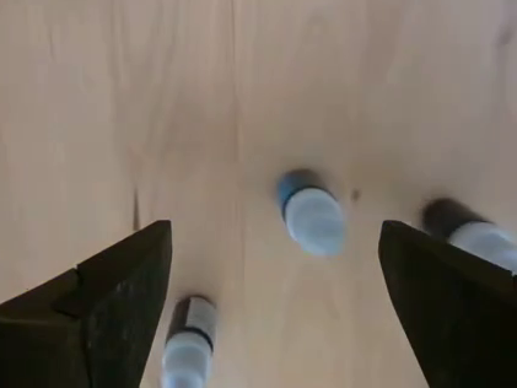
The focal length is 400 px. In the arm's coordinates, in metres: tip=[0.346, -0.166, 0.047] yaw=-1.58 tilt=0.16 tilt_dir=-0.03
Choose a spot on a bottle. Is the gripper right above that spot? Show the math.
Bottle: pixel (310, 216)
Where the gripper would land: (253, 195)
Gap right in the image ≈ 0.017 m
Gap up in the image ≈ -0.001 m
Image right, in the arm's axes = (cos(yaw), sin(yaw)) = (cos(-1.58), sin(-1.58)) = (-0.009, -1.000)
Image up, in the arm's axes = (-sin(yaw), cos(yaw)) = (1.000, -0.009)
Move = gap right × image right + gap up × image up = 0.017 × (-0.009, -1.000) + (-0.001) × (1.000, -0.009) = (-0.001, -0.017) m
New position = tip + move = (0.346, -0.166) + (-0.001, -0.017) = (0.345, -0.183) m
Distance to move = √((-0.001)² + (-0.017)²) = 0.017 m
Lined up (within 0.02 m)? 0.017 < 0.02, so yes
